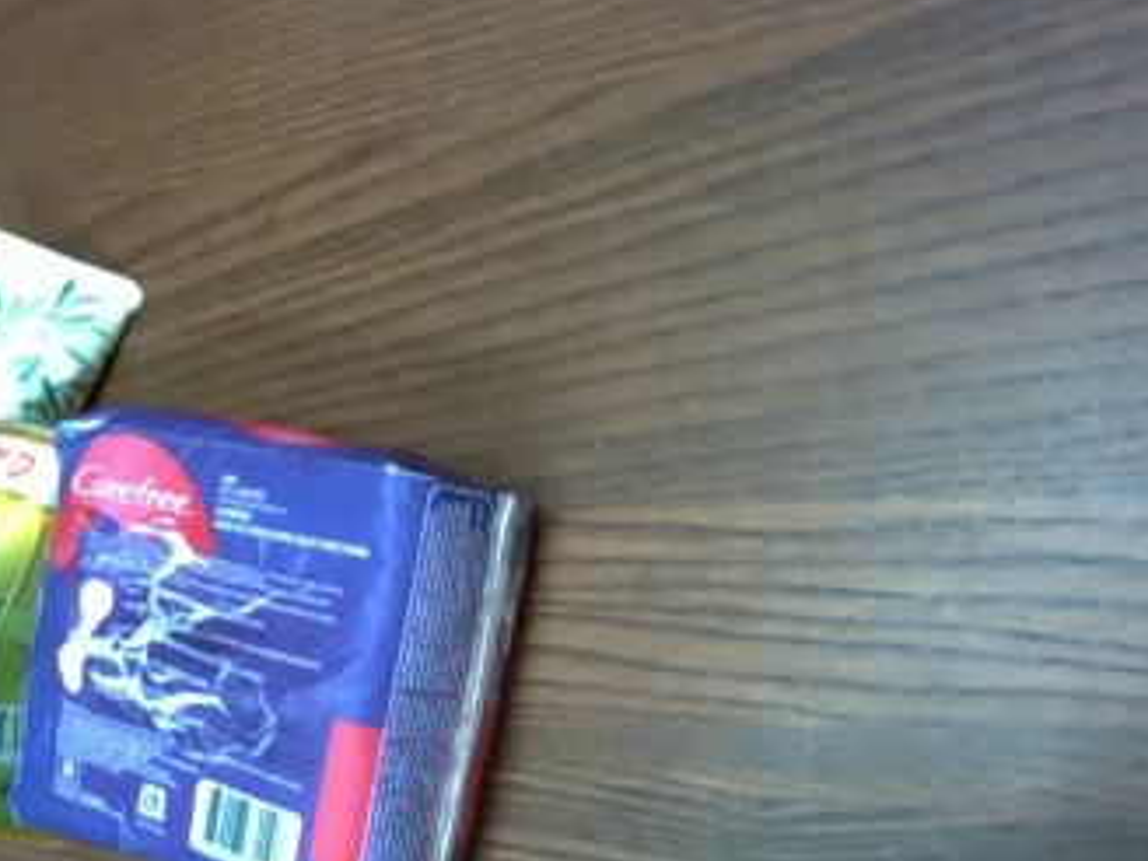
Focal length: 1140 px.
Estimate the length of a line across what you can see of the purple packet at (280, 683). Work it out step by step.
Physical span ≈ 13.0 cm
Opposite edges: (40, 632), (488, 728)
Apparent span = √((488 − 40)² + (728 − 632)²) = 458 px
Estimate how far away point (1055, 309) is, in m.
0.256
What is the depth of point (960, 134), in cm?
26.8
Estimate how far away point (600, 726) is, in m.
0.302
